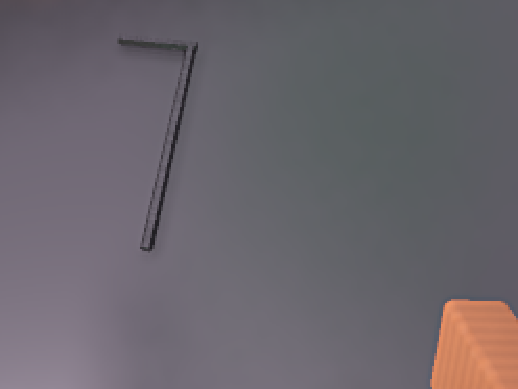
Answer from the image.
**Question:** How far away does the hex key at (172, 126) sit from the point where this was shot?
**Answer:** 20.4 cm from the camera.

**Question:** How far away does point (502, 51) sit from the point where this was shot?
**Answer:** 21.7 cm from the camera.

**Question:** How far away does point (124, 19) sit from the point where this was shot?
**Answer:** 22.4 cm from the camera.

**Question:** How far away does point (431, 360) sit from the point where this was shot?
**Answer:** 18.1 cm from the camera.

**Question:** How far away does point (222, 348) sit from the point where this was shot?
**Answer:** 18.2 cm from the camera.

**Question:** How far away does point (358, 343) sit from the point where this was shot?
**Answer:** 18.3 cm from the camera.

